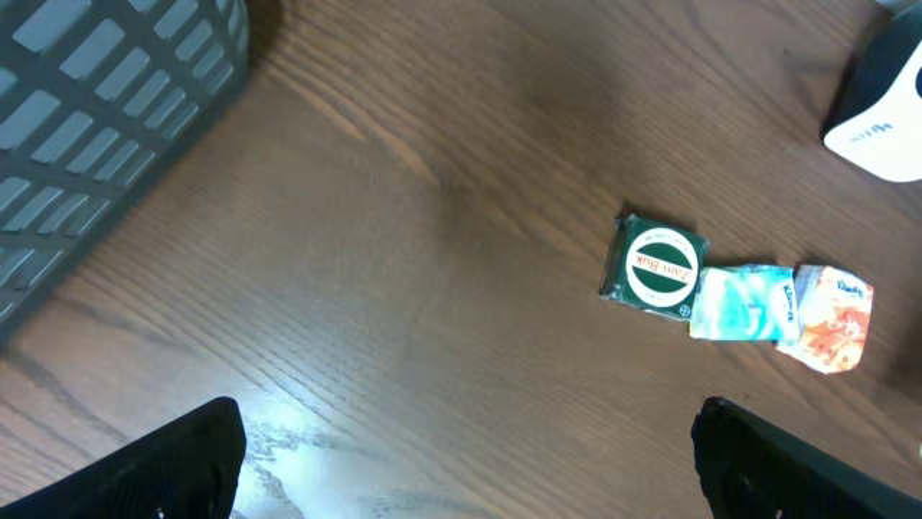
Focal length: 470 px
[request] How far is the teal packet at pixel (x=744, y=310) from where the fingertips are?
[reply] Around 310 mm to the teal packet at pixel (x=744, y=310).
[request] Work out how far the gripper fingertips are from the green packet at pixel (x=654, y=261).
[reply] The green packet at pixel (x=654, y=261) is 273 mm away.
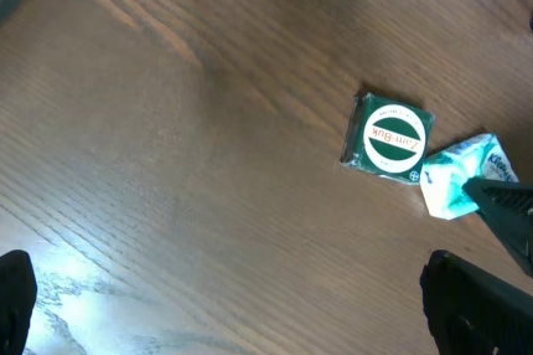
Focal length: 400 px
[request] How far is the green packet at pixel (x=391, y=125) from where the fingertips are?
[reply] Around 276 mm to the green packet at pixel (x=391, y=125).
[request] Work out how far the gripper fingertips are from the teal packet at pixel (x=476, y=158).
[reply] The teal packet at pixel (x=476, y=158) is 323 mm away.
